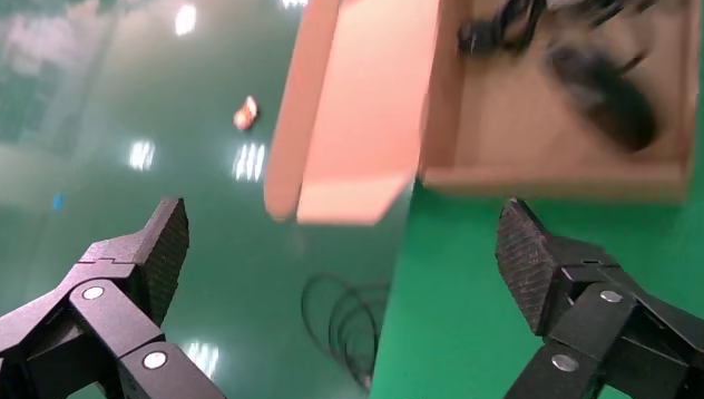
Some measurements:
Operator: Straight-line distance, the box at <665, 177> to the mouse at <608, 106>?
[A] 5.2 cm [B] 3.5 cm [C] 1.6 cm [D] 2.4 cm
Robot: [A] 5.2 cm
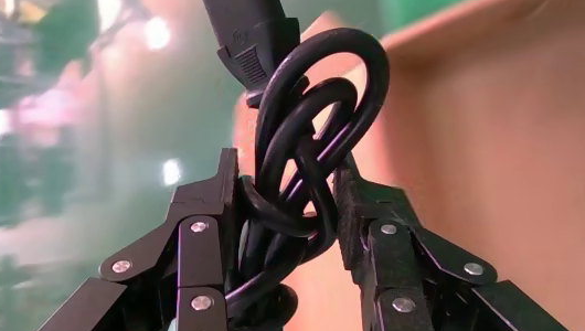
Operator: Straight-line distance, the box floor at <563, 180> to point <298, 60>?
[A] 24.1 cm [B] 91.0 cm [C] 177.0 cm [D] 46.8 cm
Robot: [A] 24.1 cm
